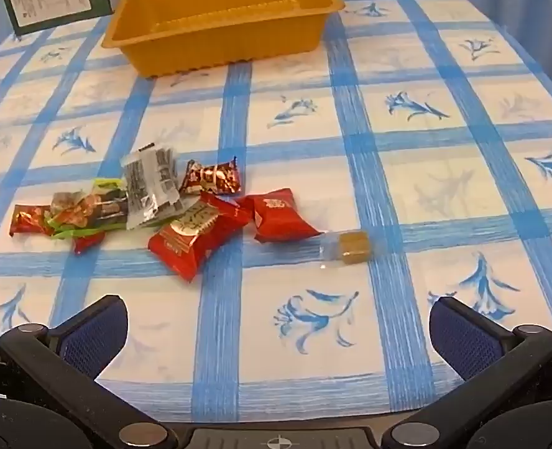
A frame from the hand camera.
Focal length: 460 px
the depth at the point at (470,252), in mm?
316 millimeters

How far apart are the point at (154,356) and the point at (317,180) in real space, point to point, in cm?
19.4 centimeters

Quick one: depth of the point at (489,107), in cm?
42.3 centimeters

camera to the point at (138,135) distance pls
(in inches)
18.1 inches

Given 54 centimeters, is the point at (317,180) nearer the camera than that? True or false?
true

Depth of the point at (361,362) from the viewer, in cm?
27.4 centimeters

